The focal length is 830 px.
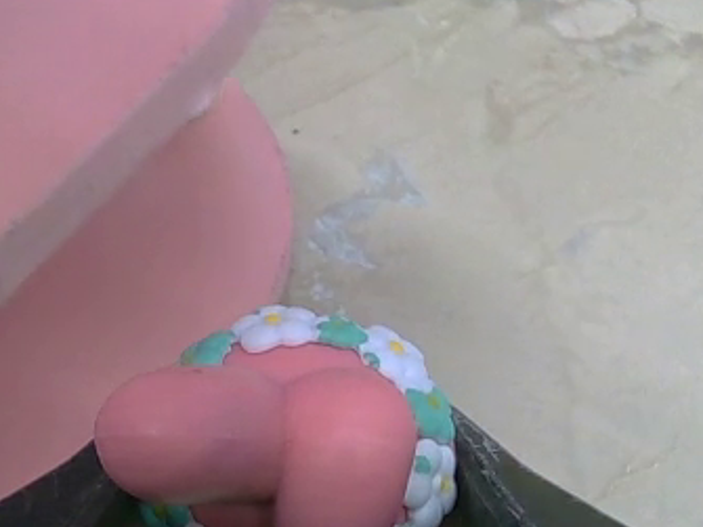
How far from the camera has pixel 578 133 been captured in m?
0.380

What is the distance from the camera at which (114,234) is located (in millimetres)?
312

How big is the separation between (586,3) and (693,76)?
6.2 cm

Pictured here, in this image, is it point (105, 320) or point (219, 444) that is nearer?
point (219, 444)

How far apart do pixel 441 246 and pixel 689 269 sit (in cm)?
10.5

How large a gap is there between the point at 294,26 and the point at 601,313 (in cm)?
19.2

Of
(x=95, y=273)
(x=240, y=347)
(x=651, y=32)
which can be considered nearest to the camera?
(x=240, y=347)

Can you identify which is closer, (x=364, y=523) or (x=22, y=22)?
(x=364, y=523)

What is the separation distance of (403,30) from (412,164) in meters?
0.074

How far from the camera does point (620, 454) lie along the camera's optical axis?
1.042 ft

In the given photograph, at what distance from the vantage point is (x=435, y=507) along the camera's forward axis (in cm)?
10.8

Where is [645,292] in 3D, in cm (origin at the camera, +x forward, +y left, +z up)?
(34.8, -12.1, -1.3)

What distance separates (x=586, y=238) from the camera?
35.7cm

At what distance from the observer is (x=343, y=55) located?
1.280ft

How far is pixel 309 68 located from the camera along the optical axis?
0.386m

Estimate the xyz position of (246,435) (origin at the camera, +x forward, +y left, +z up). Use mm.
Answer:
(91, 12, -19)

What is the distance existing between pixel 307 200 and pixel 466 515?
0.260 m

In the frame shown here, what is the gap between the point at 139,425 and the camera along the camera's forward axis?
0.295 ft

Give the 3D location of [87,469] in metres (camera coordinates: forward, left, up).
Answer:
(0.103, 0.034, -0.026)

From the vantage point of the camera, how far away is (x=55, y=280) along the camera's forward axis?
0.302 metres

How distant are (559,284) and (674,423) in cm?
7.0

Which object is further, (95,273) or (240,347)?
(95,273)

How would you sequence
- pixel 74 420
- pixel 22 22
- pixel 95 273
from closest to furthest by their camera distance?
pixel 22 22
pixel 74 420
pixel 95 273
